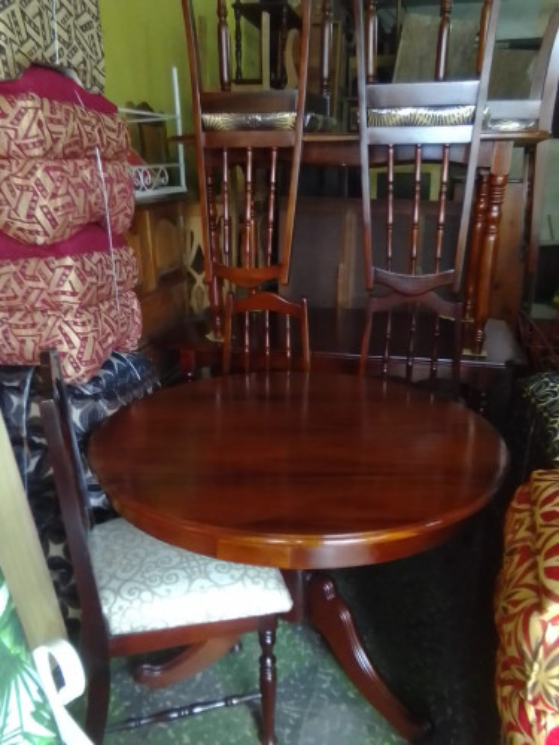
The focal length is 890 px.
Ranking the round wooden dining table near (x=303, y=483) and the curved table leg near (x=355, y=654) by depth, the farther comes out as the curved table leg.
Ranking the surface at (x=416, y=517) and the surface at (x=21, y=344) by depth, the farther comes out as the surface at (x=21, y=344).
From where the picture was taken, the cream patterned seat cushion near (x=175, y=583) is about 1.99 meters away.
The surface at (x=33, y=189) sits 2.06 meters from the camera.
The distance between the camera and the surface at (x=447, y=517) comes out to 1.80 meters.
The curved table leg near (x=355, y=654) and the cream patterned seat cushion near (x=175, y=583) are 0.54 meters apart.
